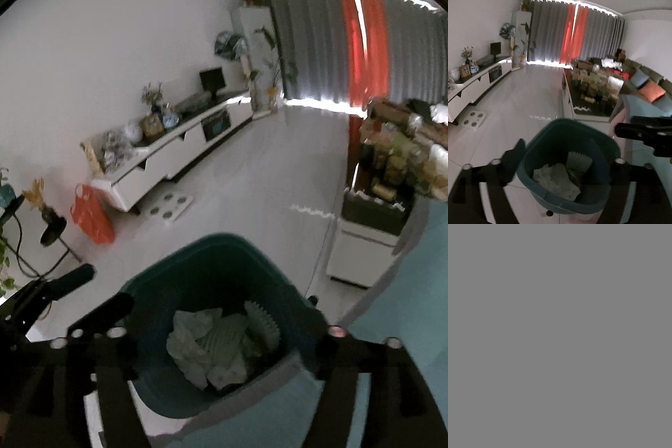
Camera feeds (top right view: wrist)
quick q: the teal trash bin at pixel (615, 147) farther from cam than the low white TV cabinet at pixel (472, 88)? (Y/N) N
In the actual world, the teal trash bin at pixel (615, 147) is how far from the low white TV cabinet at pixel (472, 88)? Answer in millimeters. Around 1607 millimeters, point to point.
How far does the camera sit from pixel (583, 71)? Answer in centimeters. 151.0 centimeters, roughly.
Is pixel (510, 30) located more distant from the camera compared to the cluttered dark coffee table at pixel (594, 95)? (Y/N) Y
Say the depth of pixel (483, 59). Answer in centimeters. It's 143.5 centimeters away.
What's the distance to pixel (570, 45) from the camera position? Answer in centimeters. I'd estimate 302.7 centimeters.
